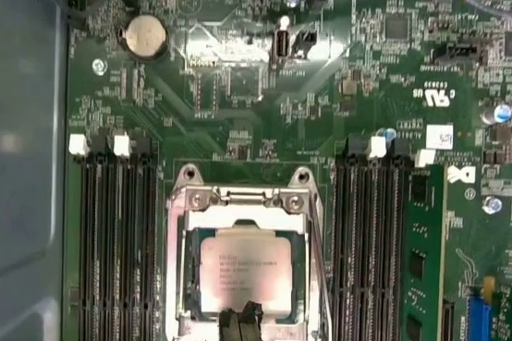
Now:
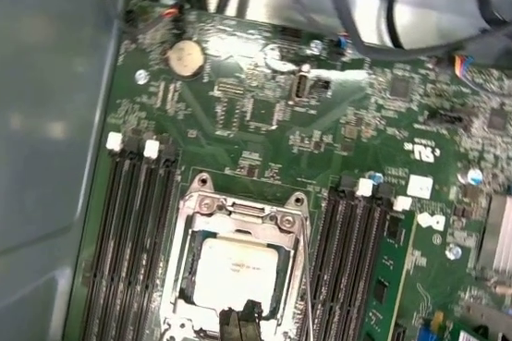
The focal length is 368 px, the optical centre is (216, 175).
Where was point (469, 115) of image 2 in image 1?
[483, 45]
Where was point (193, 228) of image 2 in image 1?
[187, 228]
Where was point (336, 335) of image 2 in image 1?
[374, 325]
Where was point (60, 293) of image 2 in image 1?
[48, 329]
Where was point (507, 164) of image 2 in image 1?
out of view
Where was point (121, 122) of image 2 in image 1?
[85, 123]
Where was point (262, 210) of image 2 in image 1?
[263, 194]
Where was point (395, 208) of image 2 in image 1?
[417, 165]
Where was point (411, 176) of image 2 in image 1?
[428, 127]
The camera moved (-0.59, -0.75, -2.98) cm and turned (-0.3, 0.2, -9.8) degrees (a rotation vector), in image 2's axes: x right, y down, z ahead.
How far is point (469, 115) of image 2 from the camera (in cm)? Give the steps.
Match in image 1: (483, 45)
Lens distortion: small
Corrected for the turn = (483, 45) rotated by (0.3, -0.2, 9.8) degrees = (500, 90)
Shift in x = 500 - 469 = 31 px
Pixels from centre = 500 - 216 = 284 px
Depth = (focal length * move right - pixels from centre * move ahead) / shift = (368 * (-0.59) - 284 * (-2.98)) / 31 = (-217.12 - (-846.32)) / 31 = 629.2 / 31 = 20.3 cm
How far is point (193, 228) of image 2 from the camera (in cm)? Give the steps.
Match in image 1: (187, 228)
Lens distortion: small
Corrected for the turn = (187, 228) rotated by (0.3, -0.2, 9.8) degrees = (177, 220)
Shift in x = 177 - 193 = -16 px
Pixels from centre = 177 - 216 = -39 px
Depth = (focal length * move right - pixels from centre * move ahead) / shift = (368 * (-0.59) - (-39) * (-2.98)) / (-16) = (-217.12 - 116.22) / (-16) = -333.34 / (-16) = 20.8 cm
